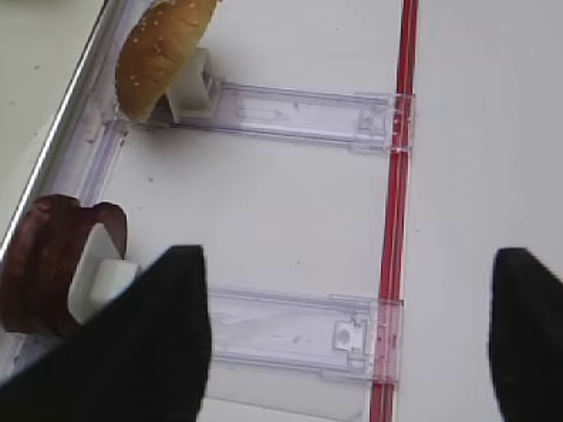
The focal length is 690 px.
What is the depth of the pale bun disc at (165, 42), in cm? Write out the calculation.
True size ≈ 3.2 cm
Edge pixels: (138, 23), (189, 59)
Size in the image = √((189 - 138)² + (59 - 23)²) = 62 px
Depth = focal length · true size / size in the image = 690 · 3.2 / 62 = 35.6 cm
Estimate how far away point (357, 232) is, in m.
0.366
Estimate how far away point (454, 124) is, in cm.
40.8
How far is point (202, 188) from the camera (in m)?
0.377
